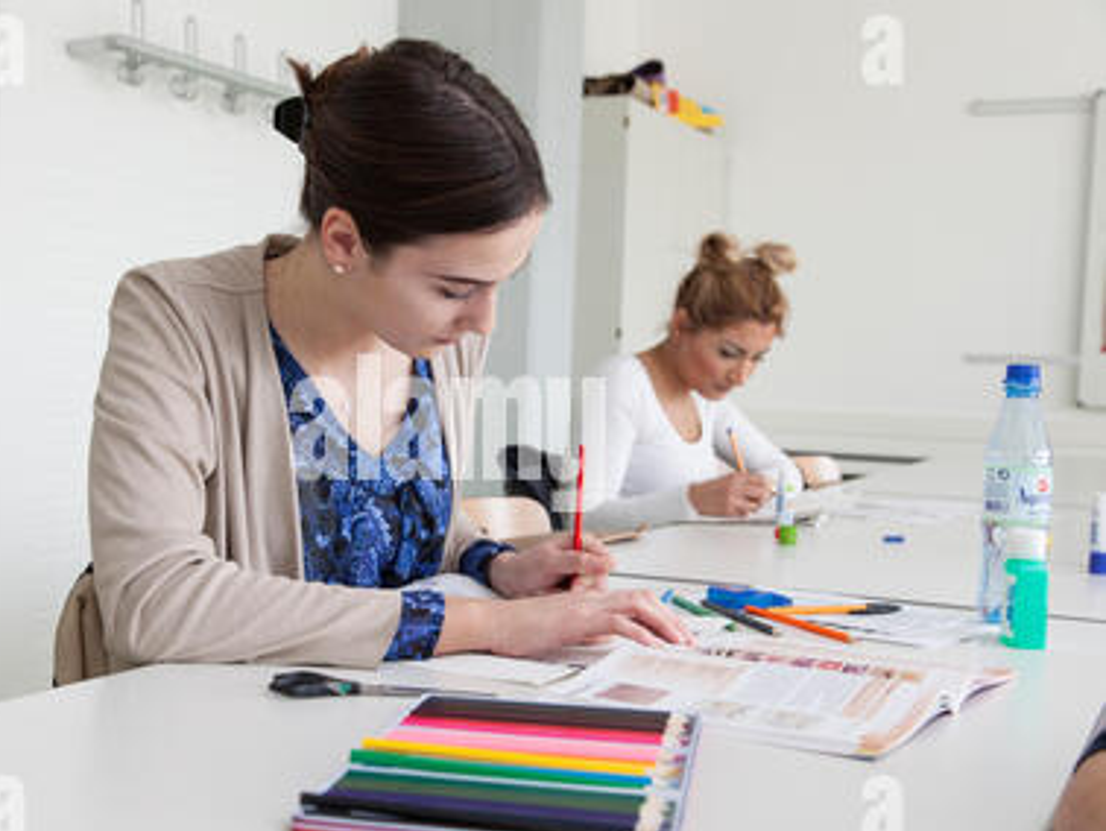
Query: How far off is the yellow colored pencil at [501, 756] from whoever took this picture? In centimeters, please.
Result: It's about 123.9 cm away.
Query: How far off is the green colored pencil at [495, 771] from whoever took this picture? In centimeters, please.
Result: It's about 121.0 cm away.
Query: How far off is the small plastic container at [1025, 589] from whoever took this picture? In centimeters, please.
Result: It's about 170.1 cm away.
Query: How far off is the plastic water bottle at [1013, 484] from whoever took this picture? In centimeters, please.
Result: It's about 181.0 cm away.
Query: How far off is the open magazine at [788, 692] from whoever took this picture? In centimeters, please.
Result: It's about 148.3 cm away.
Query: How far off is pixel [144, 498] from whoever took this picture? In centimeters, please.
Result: It's about 162.3 cm away.
